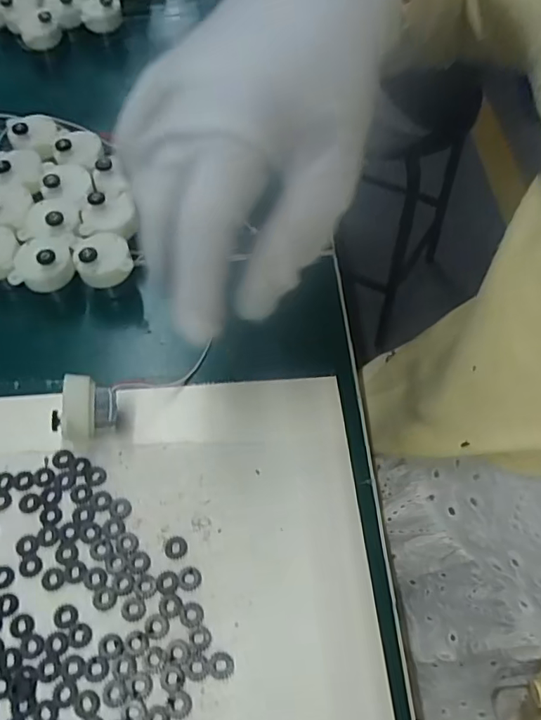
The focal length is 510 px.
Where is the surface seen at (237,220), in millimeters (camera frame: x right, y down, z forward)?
(-13, -46, 197)

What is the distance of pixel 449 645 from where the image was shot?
0.278 meters

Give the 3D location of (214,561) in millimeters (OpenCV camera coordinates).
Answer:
(-26, 96, 218)

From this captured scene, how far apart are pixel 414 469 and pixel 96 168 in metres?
0.267

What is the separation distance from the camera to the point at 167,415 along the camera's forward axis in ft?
0.873

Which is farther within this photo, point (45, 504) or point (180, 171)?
point (45, 504)

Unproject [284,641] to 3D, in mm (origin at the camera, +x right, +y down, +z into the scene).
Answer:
(6, 124, 198)

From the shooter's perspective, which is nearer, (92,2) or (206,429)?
(206,429)

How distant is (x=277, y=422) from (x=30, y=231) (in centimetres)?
19.0

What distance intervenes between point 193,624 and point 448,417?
150 millimetres

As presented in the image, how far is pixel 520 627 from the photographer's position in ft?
0.770

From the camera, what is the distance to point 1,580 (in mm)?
209

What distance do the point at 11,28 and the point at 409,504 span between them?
1.620 ft

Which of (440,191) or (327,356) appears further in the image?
(440,191)

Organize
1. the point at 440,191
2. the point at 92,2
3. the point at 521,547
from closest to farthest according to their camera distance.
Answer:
the point at 521,547 → the point at 92,2 → the point at 440,191

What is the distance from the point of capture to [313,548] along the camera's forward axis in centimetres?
22.2

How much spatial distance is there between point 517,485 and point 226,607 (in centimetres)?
13.7

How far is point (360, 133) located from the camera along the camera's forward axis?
0.211m

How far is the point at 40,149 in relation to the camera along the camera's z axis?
1.165ft

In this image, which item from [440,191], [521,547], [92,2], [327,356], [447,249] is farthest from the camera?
[447,249]

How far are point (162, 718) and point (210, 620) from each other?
0.139ft

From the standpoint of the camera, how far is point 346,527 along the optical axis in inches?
8.98

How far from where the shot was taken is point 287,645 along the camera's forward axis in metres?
0.197
